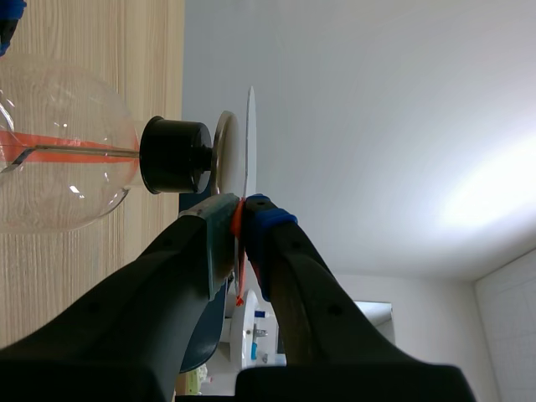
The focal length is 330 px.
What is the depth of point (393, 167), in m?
1.46
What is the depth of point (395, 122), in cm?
123.6
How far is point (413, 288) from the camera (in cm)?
254.7
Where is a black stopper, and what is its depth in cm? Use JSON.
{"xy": [176, 151], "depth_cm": 15.2}
